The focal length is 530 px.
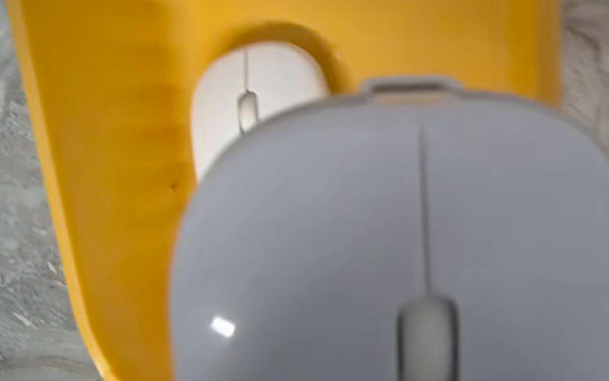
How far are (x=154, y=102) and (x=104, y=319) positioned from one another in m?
0.083

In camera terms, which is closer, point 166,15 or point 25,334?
point 166,15

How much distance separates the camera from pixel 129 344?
21.7cm

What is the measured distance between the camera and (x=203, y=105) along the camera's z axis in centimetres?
21.2

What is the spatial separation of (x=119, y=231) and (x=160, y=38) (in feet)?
0.250

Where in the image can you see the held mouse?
[402, 360]

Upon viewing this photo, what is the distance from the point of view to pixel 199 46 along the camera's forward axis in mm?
238

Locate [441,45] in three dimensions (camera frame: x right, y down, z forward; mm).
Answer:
(53, -52, 196)

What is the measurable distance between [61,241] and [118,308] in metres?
0.031

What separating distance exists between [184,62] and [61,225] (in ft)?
0.252

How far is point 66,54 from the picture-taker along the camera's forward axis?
8.56 inches

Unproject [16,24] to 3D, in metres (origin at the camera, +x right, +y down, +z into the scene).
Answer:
(-0.097, -0.055, 0.210)

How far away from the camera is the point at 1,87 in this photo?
0.284m

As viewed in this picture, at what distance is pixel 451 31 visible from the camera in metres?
0.193

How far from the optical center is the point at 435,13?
0.637 feet

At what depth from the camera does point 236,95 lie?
207 millimetres
